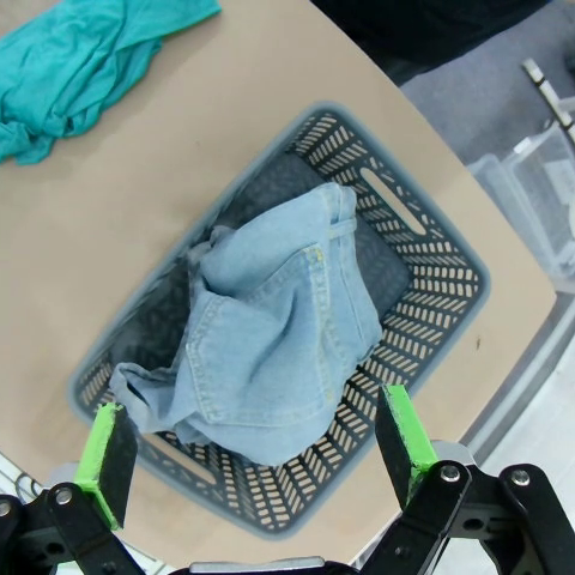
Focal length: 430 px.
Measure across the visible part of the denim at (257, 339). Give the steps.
Physical span ≈ 26.4 cm
Endpoints: (194, 441), (352, 191)
Span in pixels = √((352 - 194)² + (441 - 191)²) = 296 px
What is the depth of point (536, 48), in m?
1.502
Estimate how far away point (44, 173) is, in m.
0.340
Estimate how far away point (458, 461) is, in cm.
10.5
